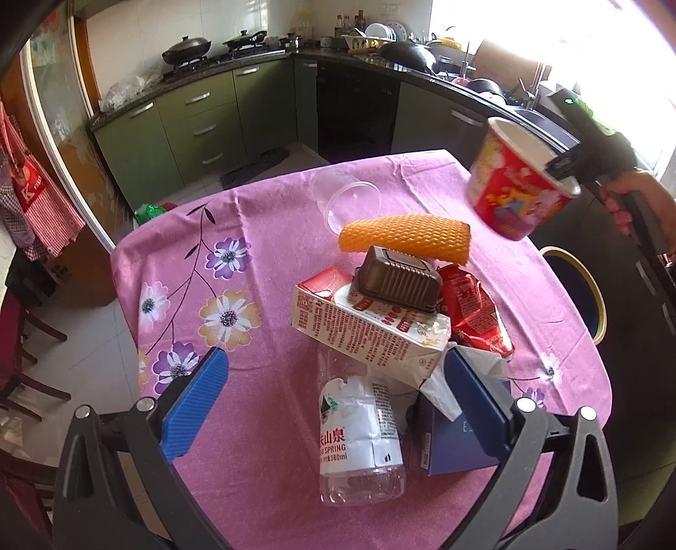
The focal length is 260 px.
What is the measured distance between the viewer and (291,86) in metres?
1.329

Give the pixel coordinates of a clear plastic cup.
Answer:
[347,199]

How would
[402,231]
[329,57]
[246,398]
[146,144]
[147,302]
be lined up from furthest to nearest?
[146,144] > [329,57] > [147,302] > [402,231] > [246,398]

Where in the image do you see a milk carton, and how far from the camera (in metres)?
[368,330], 0.172 metres

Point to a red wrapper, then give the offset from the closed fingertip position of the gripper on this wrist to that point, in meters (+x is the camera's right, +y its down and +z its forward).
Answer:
(473,313), offset (0.130, -0.002, 0.086)

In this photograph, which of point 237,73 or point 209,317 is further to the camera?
point 237,73

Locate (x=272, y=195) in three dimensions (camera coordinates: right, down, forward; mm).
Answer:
(-89, -117, 349)

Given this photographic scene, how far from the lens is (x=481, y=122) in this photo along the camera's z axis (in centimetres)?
62.8

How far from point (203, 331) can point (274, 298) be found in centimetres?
8.8

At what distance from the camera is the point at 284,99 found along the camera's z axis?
1382 millimetres

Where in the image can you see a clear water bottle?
(359, 440)

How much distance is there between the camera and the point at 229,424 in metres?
0.202

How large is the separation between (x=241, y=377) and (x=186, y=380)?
0.164 meters

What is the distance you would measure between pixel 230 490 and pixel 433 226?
319 mm

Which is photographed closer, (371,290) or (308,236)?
(371,290)

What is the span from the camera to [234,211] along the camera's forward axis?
335mm

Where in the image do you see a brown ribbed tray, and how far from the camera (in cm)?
(397, 279), 18.3 cm

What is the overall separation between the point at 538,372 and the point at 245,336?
1.124 feet

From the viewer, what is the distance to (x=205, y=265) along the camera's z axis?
0.303 metres

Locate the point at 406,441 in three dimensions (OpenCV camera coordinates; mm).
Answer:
(66, 150, 200)

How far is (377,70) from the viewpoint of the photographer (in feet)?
2.675

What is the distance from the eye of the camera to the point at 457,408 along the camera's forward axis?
0.527ft
